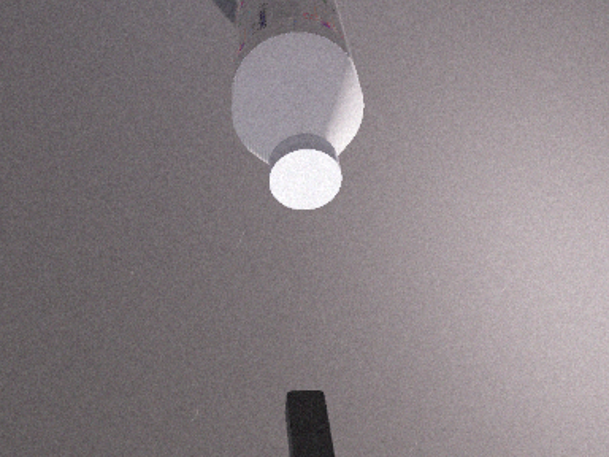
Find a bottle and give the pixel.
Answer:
(294,81)

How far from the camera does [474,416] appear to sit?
2.354 feet

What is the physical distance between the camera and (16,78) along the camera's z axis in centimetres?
46.8

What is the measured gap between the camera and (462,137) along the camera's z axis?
52.3 centimetres

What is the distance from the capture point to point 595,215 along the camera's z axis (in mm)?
574

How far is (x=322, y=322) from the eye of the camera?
2.062ft

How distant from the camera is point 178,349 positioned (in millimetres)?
640

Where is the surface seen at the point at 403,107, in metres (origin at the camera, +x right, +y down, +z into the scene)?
(0.068, -0.085, 0.505)

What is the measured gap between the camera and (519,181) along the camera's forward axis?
21.65 inches

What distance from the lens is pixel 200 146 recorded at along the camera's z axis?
0.512m

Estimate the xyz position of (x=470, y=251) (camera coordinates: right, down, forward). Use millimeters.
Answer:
(132, 19, 589)
